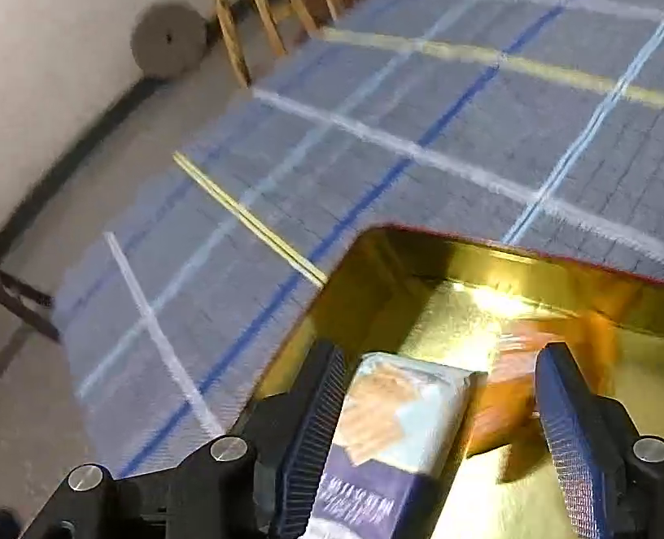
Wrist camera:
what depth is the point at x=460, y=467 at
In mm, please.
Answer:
Roughly 202 mm.
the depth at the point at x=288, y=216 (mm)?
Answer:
362 mm or so.
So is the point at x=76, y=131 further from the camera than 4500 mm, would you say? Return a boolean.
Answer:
false
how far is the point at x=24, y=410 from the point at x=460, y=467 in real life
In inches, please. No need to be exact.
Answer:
The distance is about 77 in.
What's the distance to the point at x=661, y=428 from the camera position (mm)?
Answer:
I'd estimate 164 mm.
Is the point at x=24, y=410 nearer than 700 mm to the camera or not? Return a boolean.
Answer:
false
